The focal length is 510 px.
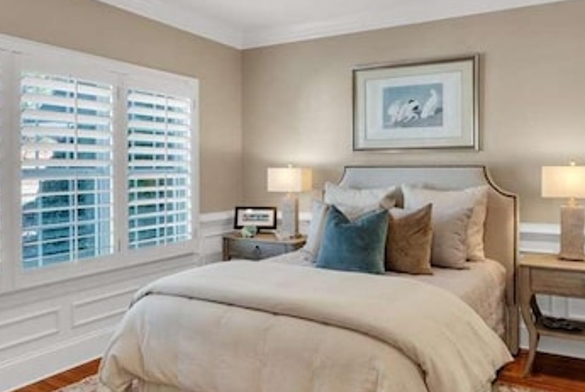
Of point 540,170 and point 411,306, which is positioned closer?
point 411,306

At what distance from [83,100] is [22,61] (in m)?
0.46

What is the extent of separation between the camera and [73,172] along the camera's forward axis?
347 cm

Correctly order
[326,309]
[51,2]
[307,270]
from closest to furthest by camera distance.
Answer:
1. [326,309]
2. [307,270]
3. [51,2]

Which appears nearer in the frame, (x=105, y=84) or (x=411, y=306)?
(x=411, y=306)

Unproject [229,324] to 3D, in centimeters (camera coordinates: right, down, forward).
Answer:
(-27, 57, 228)

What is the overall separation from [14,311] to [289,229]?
6.90 feet

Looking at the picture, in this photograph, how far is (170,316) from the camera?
8.10 ft

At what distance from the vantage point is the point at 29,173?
127 inches

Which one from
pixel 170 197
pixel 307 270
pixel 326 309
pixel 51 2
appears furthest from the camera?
pixel 170 197

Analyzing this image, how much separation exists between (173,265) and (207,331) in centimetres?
209

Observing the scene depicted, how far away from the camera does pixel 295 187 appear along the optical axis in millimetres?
4382

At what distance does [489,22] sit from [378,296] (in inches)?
102

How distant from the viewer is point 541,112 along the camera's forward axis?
3628 millimetres

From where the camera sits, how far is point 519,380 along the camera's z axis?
3.20 meters

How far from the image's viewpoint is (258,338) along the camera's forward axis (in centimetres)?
218

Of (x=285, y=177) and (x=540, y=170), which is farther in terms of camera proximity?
(x=285, y=177)

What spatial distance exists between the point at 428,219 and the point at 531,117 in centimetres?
127

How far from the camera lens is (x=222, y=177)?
486 cm

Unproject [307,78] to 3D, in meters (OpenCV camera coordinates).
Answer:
(0.15, -1.09, 4.65)

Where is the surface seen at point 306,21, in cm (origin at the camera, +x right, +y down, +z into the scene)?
(13, -159, 454)

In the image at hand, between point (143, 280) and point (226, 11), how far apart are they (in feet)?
7.72

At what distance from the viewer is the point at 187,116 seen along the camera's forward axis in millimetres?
4389
